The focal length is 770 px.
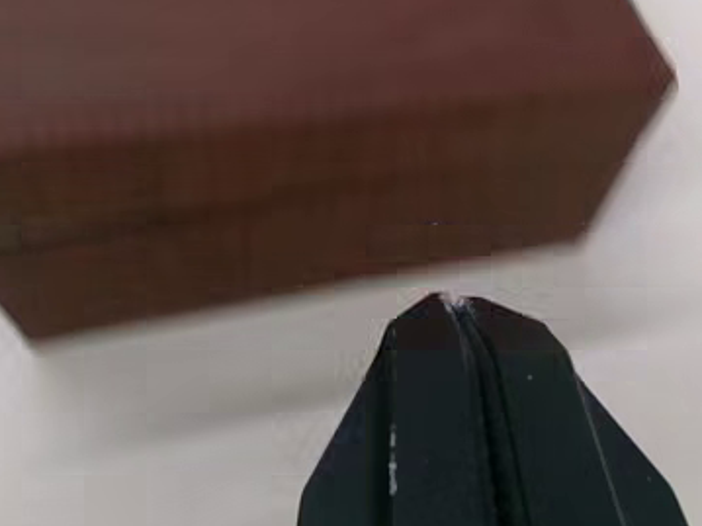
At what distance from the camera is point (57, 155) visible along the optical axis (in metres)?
0.144

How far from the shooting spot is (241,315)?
0.679 ft

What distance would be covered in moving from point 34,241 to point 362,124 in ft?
0.246

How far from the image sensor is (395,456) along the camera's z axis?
63 mm

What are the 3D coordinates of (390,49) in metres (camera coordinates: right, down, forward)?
(0.008, -0.043, 0.156)

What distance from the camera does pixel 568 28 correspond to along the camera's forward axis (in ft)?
0.542

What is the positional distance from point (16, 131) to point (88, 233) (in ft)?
0.106

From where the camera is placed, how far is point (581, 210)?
0.211 metres

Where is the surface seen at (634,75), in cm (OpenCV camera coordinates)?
(6.2, -4.1, 16.3)

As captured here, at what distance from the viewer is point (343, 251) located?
198 mm

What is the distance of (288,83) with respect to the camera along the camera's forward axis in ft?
0.488

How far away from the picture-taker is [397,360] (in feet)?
0.237

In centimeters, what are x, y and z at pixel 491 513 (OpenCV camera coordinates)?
(1.1, 1.9, 5.9)

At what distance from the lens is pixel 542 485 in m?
0.060

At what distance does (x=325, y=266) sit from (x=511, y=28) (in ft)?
0.254
